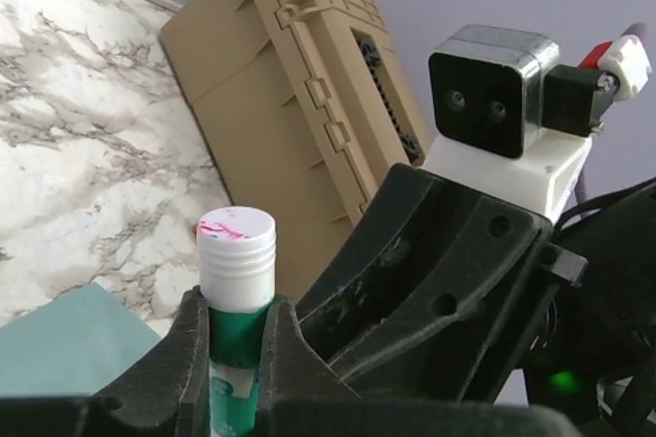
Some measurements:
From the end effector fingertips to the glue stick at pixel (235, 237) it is 31 mm.
